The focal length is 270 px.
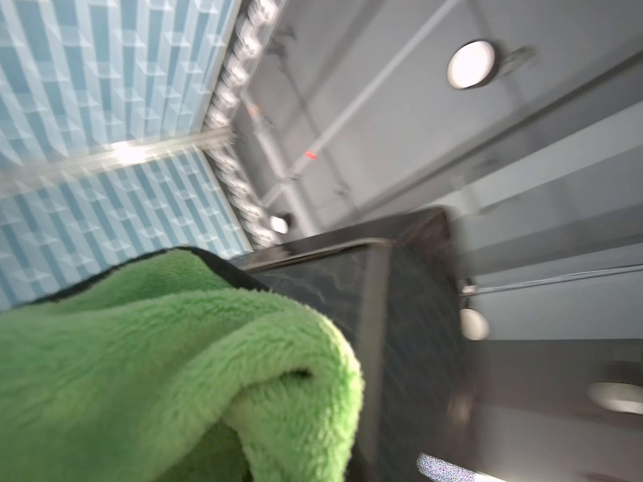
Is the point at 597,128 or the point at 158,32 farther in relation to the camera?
the point at 597,128

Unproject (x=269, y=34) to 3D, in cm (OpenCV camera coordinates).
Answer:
(-12.3, -42.8, 63.0)

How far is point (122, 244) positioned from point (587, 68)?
7.537 ft

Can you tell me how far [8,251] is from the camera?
47.2cm

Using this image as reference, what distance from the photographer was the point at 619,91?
1.625 metres

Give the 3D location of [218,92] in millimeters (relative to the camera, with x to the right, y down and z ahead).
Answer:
(-275, -361, 716)

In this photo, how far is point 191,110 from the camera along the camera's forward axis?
2.334 ft

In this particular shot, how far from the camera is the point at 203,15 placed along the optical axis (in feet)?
1.639

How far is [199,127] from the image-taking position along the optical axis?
795mm

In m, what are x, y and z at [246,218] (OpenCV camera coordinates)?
(-0.239, -0.061, 0.836)

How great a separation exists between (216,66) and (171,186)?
30.2cm

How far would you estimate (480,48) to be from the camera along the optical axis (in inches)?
49.81

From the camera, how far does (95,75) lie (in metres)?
0.468

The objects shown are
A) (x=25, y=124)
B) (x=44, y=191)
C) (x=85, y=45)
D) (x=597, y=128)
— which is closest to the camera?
(x=85, y=45)

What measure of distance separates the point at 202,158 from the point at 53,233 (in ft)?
1.325

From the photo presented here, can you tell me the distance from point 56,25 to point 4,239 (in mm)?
389

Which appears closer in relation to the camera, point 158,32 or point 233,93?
point 158,32

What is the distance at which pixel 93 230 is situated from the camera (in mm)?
578

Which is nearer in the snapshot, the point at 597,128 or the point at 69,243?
the point at 69,243

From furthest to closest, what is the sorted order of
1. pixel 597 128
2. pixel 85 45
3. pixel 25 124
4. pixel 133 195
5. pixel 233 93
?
1. pixel 597 128
2. pixel 233 93
3. pixel 133 195
4. pixel 25 124
5. pixel 85 45

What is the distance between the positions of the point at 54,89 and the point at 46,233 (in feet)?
0.885

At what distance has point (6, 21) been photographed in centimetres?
33.1

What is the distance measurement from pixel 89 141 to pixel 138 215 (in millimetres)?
181
